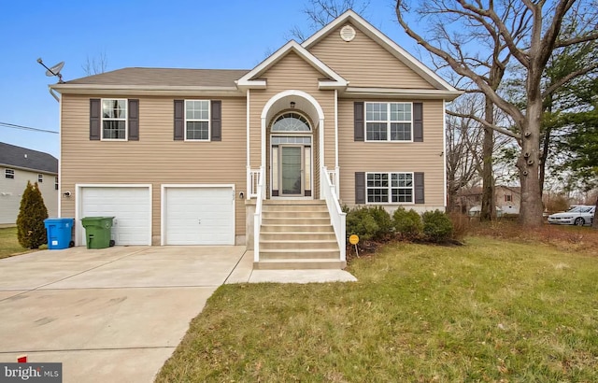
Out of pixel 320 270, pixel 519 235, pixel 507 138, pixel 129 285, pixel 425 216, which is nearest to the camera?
pixel 129 285

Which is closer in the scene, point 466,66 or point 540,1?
point 540,1

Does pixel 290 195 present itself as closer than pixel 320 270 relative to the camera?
No

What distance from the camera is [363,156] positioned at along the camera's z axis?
33.8 feet

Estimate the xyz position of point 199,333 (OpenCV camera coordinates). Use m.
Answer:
(-1.10, 1.58, 3.21)

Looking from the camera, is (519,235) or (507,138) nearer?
(519,235)

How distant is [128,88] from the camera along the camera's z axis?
954 cm

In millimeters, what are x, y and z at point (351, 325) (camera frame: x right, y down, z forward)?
(618, 1569, 3398)

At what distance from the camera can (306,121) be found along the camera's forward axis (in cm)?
1041

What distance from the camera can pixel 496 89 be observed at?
16875 mm

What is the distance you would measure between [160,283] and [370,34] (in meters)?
10.7

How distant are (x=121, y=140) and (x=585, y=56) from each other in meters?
20.7

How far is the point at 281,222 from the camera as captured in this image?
7.56 m

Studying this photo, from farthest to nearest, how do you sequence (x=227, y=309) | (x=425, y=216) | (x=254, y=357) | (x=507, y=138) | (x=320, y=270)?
(x=507, y=138) > (x=425, y=216) > (x=320, y=270) > (x=227, y=309) > (x=254, y=357)

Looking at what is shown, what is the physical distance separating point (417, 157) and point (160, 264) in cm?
885

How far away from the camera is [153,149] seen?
9.87 meters

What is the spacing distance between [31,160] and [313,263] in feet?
89.3

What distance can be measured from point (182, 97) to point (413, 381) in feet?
33.4

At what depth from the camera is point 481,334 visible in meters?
3.18

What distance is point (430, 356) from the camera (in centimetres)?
278

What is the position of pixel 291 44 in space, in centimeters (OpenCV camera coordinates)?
(-22, -459, 906)

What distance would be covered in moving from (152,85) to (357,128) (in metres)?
7.08

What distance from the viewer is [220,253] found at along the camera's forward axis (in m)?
8.23
